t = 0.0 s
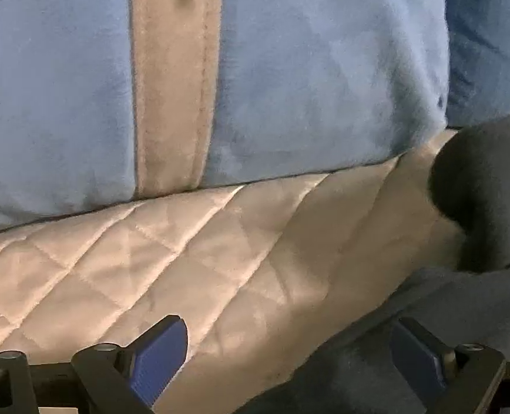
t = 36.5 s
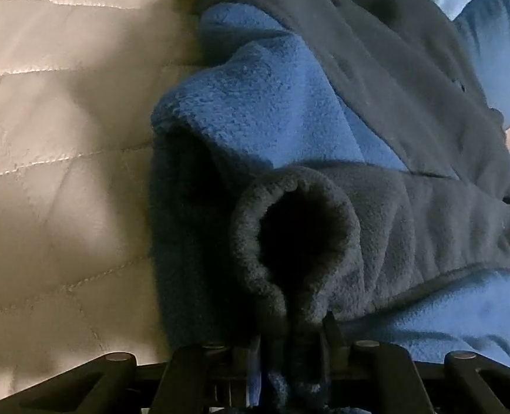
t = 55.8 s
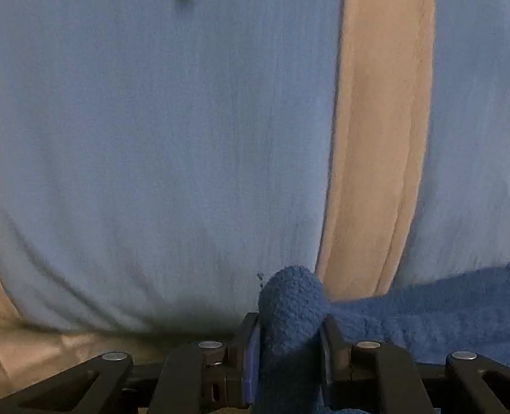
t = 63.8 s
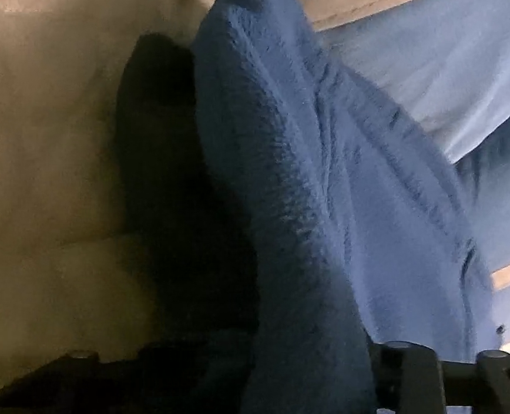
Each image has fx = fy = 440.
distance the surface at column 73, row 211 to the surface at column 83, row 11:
3.2 inches.
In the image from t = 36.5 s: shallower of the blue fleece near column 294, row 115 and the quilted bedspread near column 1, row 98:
The quilted bedspread.
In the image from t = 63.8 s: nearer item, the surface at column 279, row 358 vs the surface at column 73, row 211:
The surface at column 279, row 358.
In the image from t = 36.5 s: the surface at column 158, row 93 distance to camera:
7.5 inches.
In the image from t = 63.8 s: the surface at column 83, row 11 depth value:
5.8 inches.
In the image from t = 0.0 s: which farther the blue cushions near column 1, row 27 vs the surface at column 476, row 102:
The surface at column 476, row 102.
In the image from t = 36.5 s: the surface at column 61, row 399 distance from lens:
2.8 inches.
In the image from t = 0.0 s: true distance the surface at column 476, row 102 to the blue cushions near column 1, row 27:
14.5 inches.
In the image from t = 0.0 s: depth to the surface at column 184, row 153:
11.0 inches.
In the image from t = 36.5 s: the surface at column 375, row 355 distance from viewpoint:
3.6 inches.
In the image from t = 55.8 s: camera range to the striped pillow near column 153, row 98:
6.4 inches.
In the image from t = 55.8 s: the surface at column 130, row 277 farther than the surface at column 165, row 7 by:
1.6 inches.
